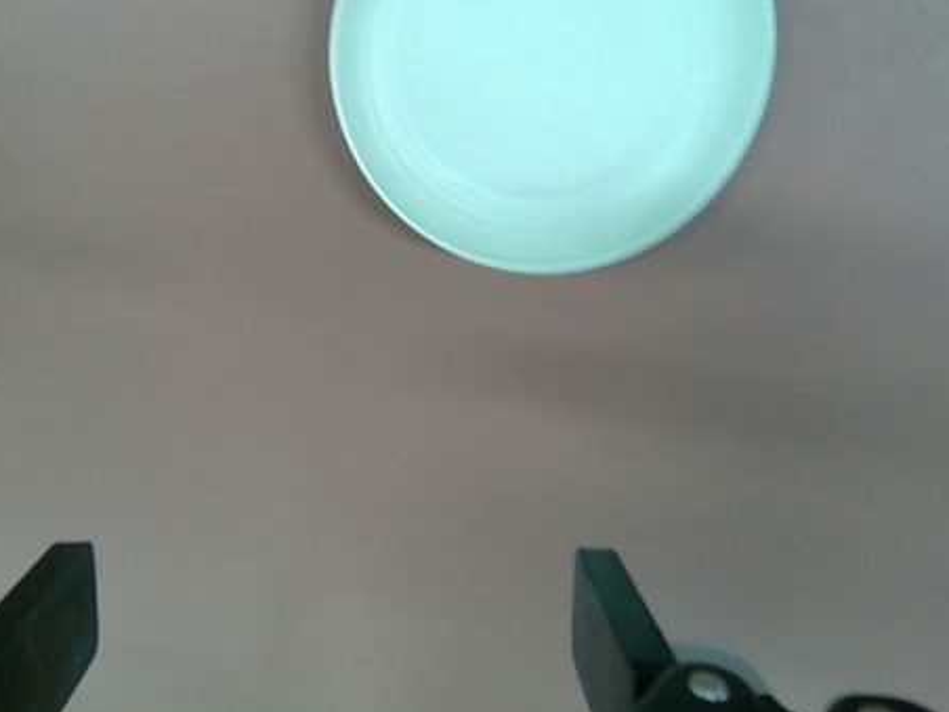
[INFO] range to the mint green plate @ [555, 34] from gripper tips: 34 centimeters
